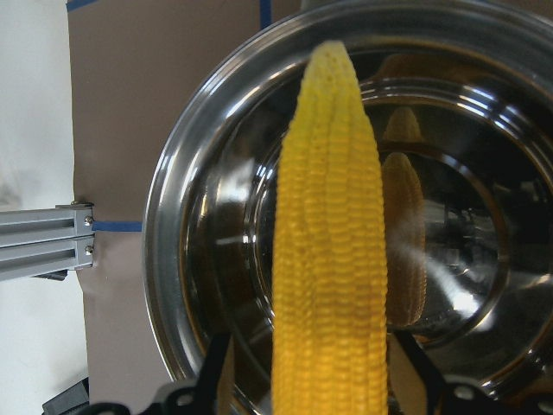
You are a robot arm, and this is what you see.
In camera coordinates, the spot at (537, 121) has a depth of 0.18 m.
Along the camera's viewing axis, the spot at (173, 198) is 0.22 m out.
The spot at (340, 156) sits 0.14 m from the camera.
